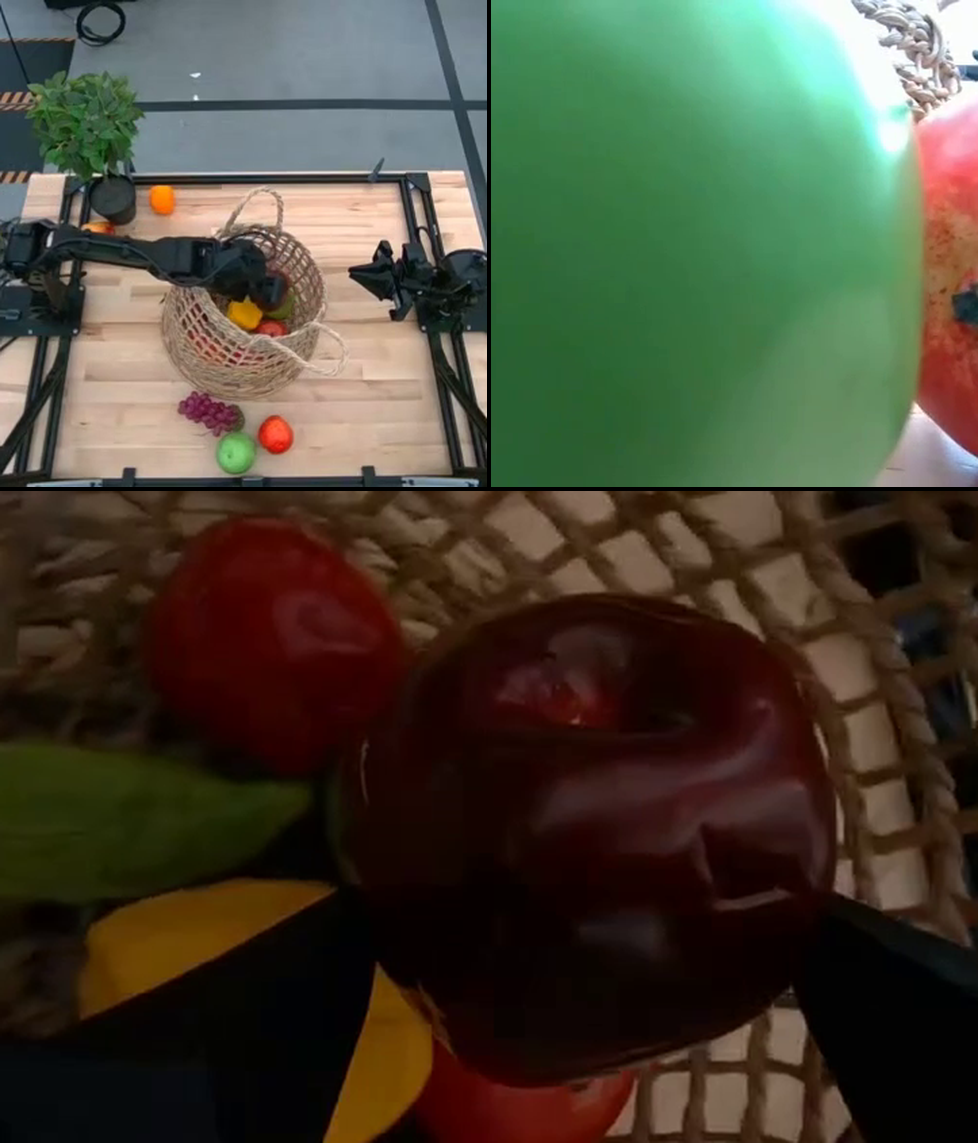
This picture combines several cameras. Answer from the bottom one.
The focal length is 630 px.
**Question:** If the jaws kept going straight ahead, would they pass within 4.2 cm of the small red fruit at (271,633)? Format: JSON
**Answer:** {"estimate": false}

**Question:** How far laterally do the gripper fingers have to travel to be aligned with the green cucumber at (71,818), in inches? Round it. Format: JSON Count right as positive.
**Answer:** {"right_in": -5}

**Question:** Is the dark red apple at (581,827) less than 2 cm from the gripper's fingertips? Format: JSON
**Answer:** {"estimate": false}

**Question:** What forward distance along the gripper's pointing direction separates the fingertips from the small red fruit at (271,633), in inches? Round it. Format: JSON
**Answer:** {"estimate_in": 2}

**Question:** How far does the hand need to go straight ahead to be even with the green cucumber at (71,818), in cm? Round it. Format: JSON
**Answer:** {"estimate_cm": 4}

